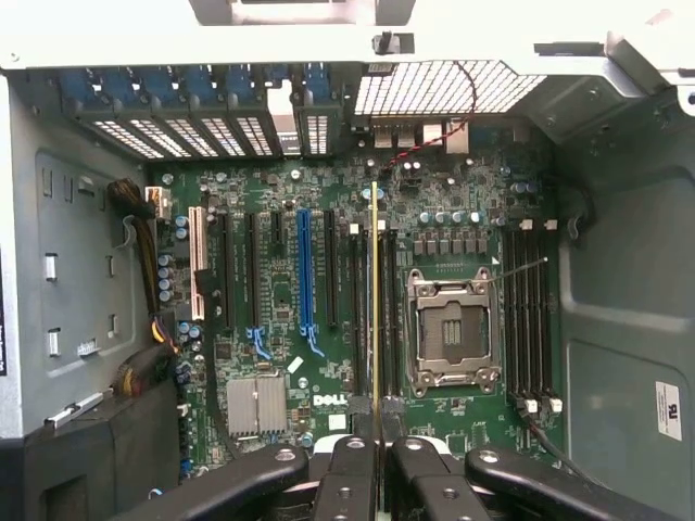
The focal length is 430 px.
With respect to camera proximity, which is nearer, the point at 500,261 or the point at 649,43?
the point at 649,43

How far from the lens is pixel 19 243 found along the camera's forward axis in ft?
0.625

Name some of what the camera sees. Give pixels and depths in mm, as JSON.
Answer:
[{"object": "motherboard", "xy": [285, 326], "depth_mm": 338}, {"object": "socket", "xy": [452, 330], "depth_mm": 342}]

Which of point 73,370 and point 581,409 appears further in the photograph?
point 581,409

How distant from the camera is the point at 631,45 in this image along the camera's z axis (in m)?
0.202

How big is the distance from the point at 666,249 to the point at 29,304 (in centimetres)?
33.8

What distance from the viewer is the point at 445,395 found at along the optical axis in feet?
1.131

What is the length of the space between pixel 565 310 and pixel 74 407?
1.138 ft

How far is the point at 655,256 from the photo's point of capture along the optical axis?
254 millimetres

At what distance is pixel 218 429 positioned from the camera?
1.084 feet

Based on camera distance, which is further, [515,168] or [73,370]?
[515,168]

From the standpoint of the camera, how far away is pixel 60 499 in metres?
0.202

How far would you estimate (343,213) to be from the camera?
0.341 m

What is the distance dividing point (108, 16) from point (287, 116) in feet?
0.734

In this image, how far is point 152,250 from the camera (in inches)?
12.64

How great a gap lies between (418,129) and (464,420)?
23.4 centimetres

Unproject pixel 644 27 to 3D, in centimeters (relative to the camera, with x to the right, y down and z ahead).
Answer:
(14.4, -11.5, 20.4)

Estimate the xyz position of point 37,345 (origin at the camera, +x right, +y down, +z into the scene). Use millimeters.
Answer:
(-146, 38, 200)
